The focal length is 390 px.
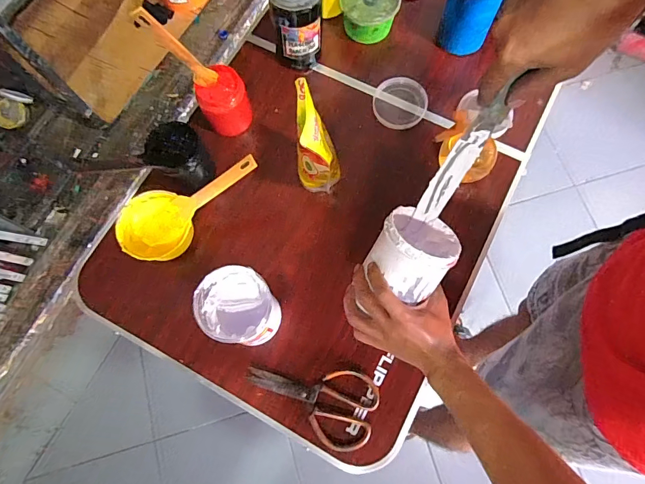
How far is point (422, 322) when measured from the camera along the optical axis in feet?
1.563

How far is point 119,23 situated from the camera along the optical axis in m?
1.509

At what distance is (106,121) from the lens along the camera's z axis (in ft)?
4.559

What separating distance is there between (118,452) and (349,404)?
1.003 m

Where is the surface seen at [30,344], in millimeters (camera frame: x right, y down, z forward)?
(-918, 321, 1236)

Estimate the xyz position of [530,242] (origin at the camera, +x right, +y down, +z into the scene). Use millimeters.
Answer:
(737, 1, 1396)

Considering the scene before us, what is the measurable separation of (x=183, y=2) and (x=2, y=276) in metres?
1.158

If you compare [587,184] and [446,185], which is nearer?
[446,185]

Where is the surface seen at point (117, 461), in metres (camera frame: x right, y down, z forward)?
(-0.633, 0.677, 1.213)

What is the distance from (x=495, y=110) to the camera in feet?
1.288

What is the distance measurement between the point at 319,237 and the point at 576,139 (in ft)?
4.247

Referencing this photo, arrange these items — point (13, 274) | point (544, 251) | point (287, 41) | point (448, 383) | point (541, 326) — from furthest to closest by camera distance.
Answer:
1. point (544, 251)
2. point (13, 274)
3. point (287, 41)
4. point (541, 326)
5. point (448, 383)

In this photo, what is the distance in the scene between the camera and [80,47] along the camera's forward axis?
1487 mm

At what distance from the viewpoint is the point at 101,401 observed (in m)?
1.288

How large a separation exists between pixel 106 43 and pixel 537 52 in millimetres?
1657

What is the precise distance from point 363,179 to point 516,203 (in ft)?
3.148

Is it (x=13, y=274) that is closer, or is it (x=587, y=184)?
(x=13, y=274)

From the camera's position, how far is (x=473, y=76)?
77.8 cm

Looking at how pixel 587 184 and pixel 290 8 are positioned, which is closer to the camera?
pixel 290 8

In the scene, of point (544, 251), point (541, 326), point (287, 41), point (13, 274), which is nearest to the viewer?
point (541, 326)

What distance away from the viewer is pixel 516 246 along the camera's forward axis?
4.595 feet

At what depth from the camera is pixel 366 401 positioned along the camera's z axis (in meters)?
0.598

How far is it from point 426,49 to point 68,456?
1503 mm
